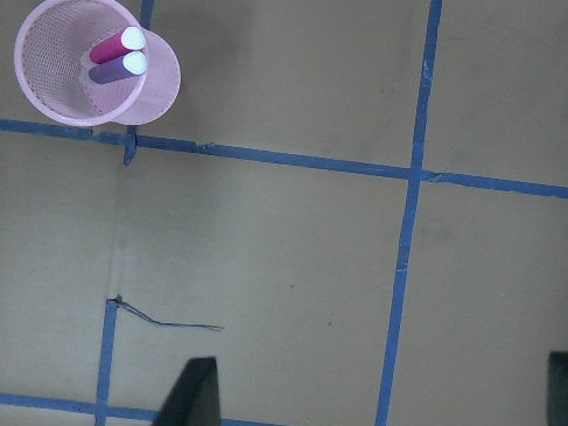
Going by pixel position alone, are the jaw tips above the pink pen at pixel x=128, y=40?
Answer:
no
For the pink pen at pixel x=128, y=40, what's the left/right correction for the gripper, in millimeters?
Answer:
left by 151
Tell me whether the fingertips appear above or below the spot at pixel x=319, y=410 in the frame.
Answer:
above
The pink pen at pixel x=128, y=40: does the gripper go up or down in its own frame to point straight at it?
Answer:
up
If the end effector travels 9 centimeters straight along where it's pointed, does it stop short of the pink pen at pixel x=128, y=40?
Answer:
yes
